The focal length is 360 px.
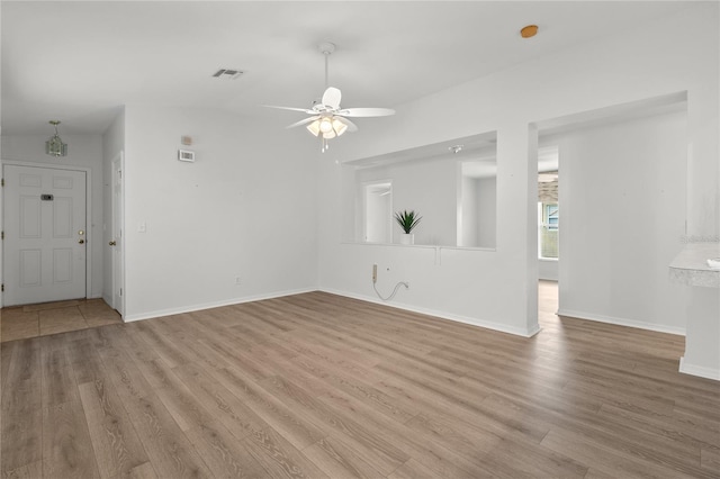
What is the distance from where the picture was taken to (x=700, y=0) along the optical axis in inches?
106

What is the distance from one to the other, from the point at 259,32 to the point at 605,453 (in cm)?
368

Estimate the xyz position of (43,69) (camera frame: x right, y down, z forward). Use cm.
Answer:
(-299, -161, 337)

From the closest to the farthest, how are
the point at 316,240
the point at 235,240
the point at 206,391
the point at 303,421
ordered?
the point at 303,421, the point at 206,391, the point at 235,240, the point at 316,240

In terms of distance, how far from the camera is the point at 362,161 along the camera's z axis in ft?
18.9

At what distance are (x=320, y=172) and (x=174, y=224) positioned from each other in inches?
101

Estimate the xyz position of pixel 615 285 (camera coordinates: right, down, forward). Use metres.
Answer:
(3.13, 0.56, 4.36)

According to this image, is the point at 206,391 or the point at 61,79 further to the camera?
the point at 61,79

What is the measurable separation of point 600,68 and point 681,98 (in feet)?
2.23

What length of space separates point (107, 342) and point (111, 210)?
100 inches

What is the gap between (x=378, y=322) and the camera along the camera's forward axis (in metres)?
4.32

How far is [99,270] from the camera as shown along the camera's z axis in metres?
6.03

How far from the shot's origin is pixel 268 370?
288cm

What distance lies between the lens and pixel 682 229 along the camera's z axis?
3.94 metres

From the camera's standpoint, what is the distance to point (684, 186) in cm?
389

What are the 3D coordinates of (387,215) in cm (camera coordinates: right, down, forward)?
(75, -66, 974)

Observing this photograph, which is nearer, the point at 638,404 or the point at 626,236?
the point at 638,404

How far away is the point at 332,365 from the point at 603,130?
4.30 m

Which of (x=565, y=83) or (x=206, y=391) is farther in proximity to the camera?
(x=565, y=83)

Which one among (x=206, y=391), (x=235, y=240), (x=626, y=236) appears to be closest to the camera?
(x=206, y=391)

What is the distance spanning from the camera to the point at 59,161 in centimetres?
561

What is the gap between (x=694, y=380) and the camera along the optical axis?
265cm

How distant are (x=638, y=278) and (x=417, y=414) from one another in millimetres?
3605
